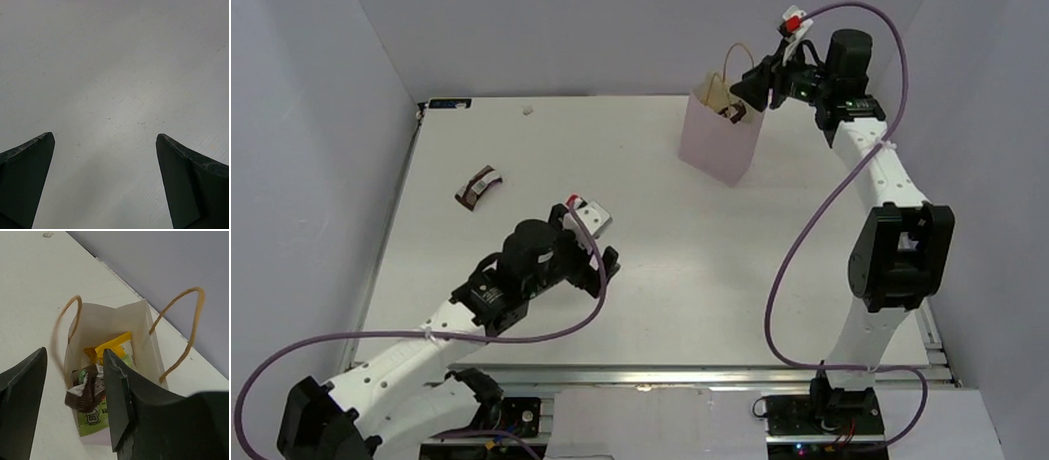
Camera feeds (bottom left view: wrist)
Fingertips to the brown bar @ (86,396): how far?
roughly 0.065 meters

